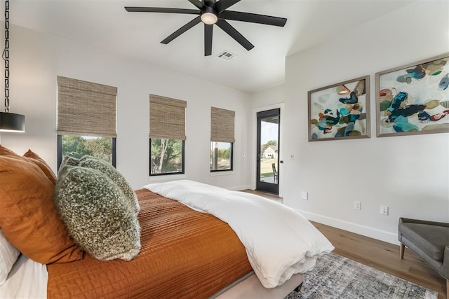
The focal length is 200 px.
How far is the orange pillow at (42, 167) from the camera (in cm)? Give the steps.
Edge pixels: (26, 151), (56, 179)
True size ~ 25.7 cm
Apparent size = sqrt((56 - 26)**2 + (179 - 151)**2) = 41 px
Depth = focal length * true size / apparent size = 200 * 25.7 / 41 = 125.4 cm
